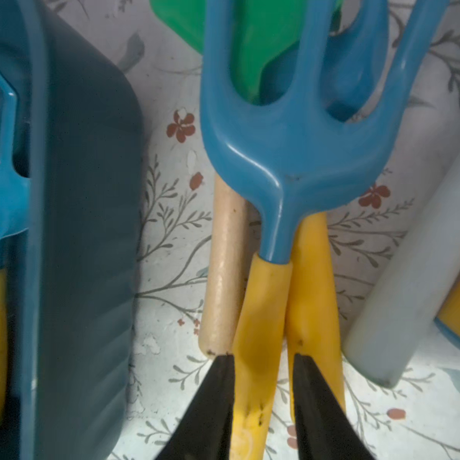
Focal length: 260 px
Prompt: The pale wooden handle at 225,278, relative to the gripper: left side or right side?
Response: left

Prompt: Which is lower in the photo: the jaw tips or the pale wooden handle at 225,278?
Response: the jaw tips

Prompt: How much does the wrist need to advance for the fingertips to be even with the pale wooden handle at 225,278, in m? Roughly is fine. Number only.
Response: 0.03

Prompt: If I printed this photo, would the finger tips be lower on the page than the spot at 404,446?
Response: no

